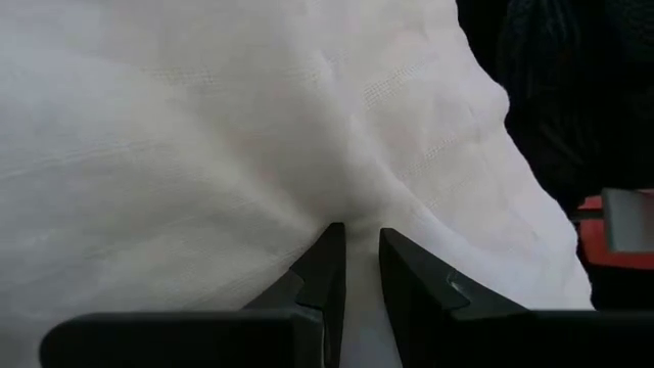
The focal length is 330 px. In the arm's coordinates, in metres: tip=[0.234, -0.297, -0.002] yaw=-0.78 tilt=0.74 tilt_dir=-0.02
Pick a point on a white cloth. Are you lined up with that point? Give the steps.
White cloth: at (352, 209)
Spot straight below the gripper: (360, 245)
Error right in the picture ≈ -0.003 m
Error up in the picture ≈ 0.012 m
Picture right, in the arm's axes = (cos(yaw), sin(yaw)) = (cos(-0.78), sin(-0.78)) = (0.711, -0.703)
Picture up, in the arm's axes = (-sin(yaw), cos(yaw)) = (0.703, 0.711)
Move = error right * picture right + error up * picture up = -0.003 * (0.711, -0.703) + 0.012 * (0.703, 0.711) = (0.006, 0.011) m
New position = tip + move = (0.234, -0.297) + (0.006, 0.011) = (0.240, -0.286) m
Length of the move = sqrt(0.006^2 + 0.011^2) = 0.013 m
Lined up (within 0.02 m)? 0.013 < 0.02, so yes
